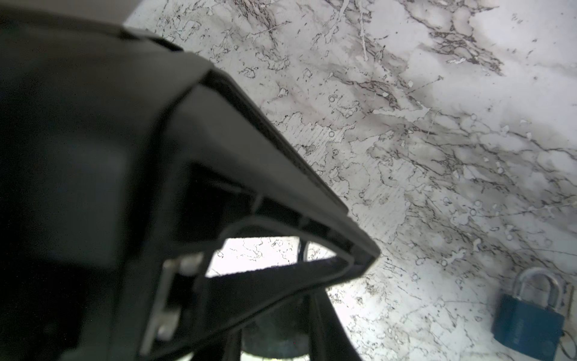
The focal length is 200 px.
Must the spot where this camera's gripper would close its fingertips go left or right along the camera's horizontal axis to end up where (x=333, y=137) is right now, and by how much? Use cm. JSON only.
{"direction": "right", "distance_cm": 5.0}

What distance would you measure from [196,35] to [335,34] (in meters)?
0.138

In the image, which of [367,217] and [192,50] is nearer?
[367,217]

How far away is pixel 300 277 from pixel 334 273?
0.013 meters

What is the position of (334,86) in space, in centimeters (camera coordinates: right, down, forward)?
(5.1, -7.6, 18.8)

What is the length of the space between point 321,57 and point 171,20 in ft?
0.519

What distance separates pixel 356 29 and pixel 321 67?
0.151 feet

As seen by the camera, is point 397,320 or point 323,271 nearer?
point 323,271

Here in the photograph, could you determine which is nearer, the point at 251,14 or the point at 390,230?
the point at 390,230

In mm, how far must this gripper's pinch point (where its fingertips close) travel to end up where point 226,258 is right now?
109

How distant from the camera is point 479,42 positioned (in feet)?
0.585

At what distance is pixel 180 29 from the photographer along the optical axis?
206 mm

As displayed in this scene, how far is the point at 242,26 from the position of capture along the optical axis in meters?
0.200

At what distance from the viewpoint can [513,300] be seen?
0.518 feet

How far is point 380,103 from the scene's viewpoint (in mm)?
183

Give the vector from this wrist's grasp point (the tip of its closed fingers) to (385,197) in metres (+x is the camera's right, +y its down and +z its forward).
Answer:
(0.095, -0.030, 0.084)

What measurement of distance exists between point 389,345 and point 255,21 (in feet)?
0.994

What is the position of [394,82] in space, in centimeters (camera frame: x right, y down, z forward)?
(10.4, -7.7, 18.3)

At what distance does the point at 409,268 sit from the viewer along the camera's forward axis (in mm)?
173

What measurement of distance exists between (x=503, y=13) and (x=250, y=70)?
0.231 metres

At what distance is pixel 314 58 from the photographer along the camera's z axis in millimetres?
191

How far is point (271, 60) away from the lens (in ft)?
0.641

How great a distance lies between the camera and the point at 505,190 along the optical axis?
0.170m

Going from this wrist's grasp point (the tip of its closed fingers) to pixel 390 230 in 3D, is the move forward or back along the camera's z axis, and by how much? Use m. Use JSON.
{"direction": "forward", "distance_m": 0.082}

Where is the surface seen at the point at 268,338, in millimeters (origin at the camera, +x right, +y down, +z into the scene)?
(-5, 63, 82)
